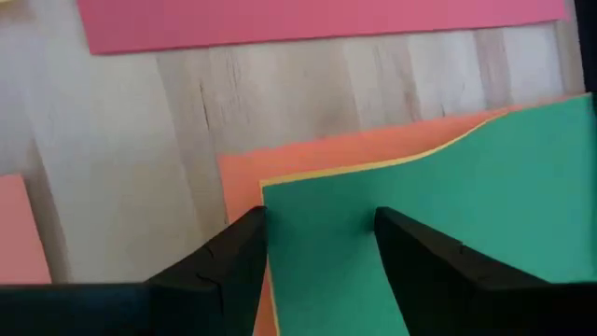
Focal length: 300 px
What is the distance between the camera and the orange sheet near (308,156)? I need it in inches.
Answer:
Maybe 5.6 in.
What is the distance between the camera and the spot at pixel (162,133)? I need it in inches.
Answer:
Maybe 4.6 in.
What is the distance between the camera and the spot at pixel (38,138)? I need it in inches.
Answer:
Maybe 3.9 in.
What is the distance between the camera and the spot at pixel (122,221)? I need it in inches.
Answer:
Maybe 4.3 in.
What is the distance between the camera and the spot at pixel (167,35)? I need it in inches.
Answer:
Maybe 4.6 in.
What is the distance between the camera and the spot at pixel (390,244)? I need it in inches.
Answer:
Maybe 3.7 in.
